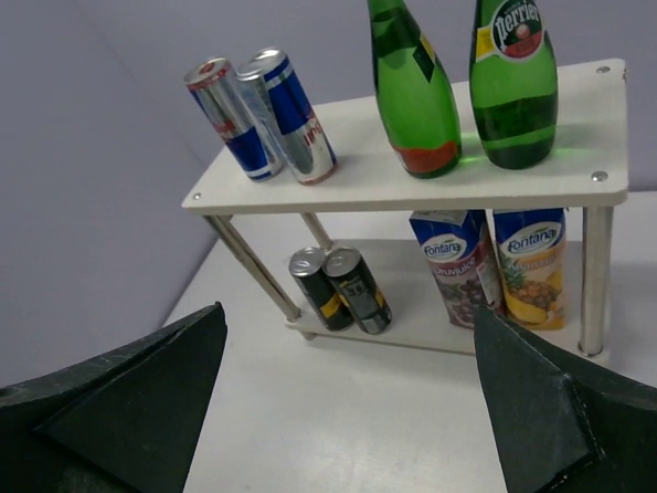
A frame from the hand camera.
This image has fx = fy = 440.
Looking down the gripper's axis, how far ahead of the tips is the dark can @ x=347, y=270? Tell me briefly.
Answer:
About 0.279 meters along the axis.
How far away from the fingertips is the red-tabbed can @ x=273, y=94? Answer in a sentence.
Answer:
I'd put it at 0.319 meters.
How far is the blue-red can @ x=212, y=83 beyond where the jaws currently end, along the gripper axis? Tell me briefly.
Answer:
0.334 meters ahead.
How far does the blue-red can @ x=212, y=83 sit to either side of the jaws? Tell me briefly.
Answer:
About 0.149 meters left, I think.
